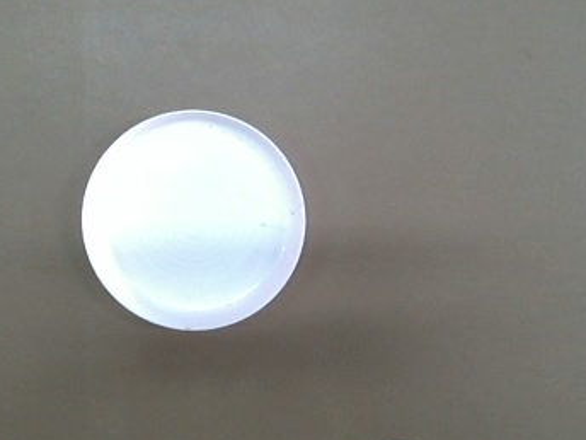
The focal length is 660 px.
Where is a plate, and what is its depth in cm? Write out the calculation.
Location: (191, 214)
Endpoints: (115, 141), (272, 298)
Apparent size = sqrt((272 - 115)**2 + (298 - 141)**2) = 222 px
Physical size ~ 18.5 cm
Depth = focal length * physical size / apparent size = 660 * 18.5 / 222 = 55.0 cm
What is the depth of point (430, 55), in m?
0.551
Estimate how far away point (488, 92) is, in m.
0.557
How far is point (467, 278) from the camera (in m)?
0.581
